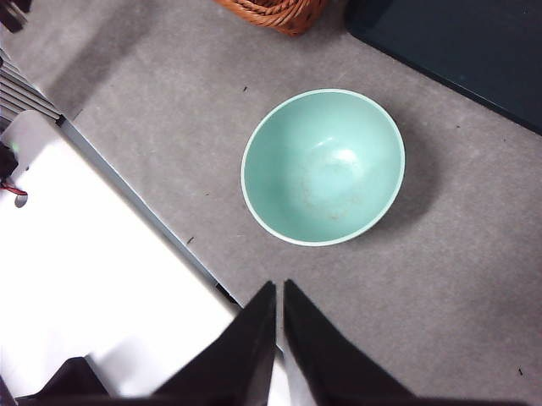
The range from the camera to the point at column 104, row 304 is 36.6 cm.
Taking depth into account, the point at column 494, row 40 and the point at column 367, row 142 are 13.4 cm apart.
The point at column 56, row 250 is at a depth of 40.2 cm.
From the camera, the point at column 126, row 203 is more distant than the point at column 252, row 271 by 6.1 cm.
